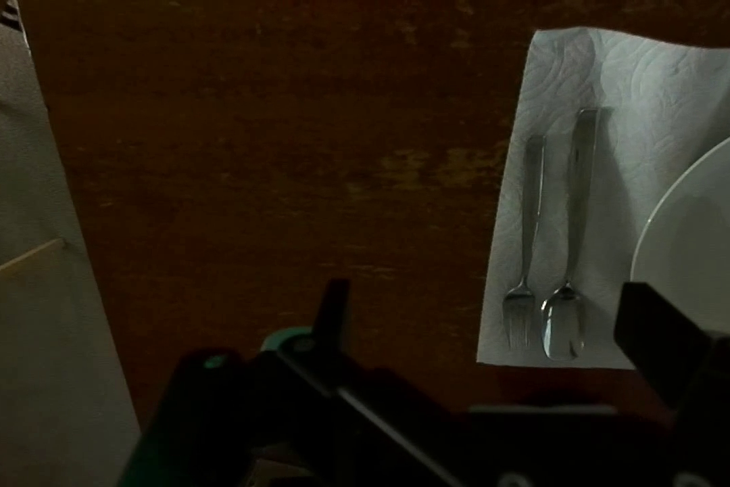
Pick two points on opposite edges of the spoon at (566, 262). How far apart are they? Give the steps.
True size ≈ 19.0 cm
Edge pixels: (560, 359), (576, 120)
Size in pixels = √((576 − 560)² + (359 − 120)²) = 240 px
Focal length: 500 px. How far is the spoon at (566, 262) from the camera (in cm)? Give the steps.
Depth = focal length × true size / size in pixels = 500 × 19.0 / 240 = 39.6 cm
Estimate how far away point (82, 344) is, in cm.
147.4
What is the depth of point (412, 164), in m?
0.360
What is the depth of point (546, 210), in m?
0.370
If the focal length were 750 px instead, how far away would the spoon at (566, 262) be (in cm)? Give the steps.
Depth = focal length × true size / size in pixels = 750 × 19.0 / 240 = 59.4 cm
